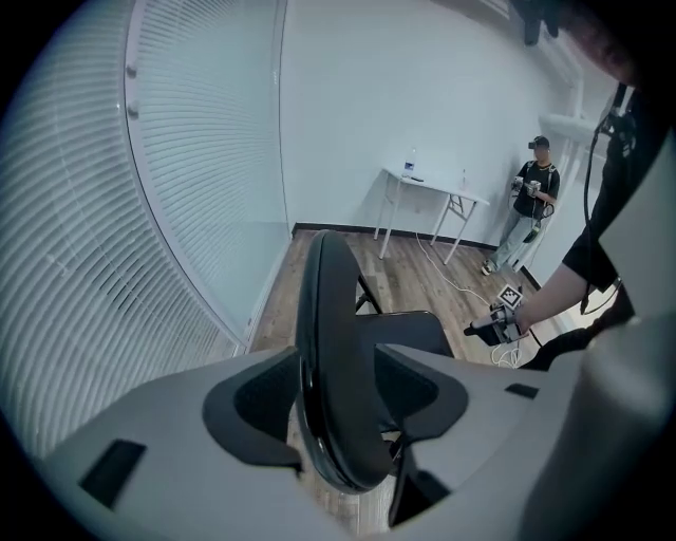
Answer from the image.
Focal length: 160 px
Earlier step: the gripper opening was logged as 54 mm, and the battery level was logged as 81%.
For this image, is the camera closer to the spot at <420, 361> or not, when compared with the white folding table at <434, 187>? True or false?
true
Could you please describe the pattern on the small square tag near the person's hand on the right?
It has a black-and-white blocky pattern, like a printed marker code.
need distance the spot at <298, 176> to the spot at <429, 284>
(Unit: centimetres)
roughly 160.6 cm
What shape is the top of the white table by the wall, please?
Rectangular
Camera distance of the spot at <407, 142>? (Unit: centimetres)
roughly 116.7 cm
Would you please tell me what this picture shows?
A fisheye view from a gripper shows a room with a wood-look floor, a black folding chair, a white table by the wall, window blinds on the left, and people wearing equipment on the right.
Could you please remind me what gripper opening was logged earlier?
The gripper opening was logged as 54 mm.
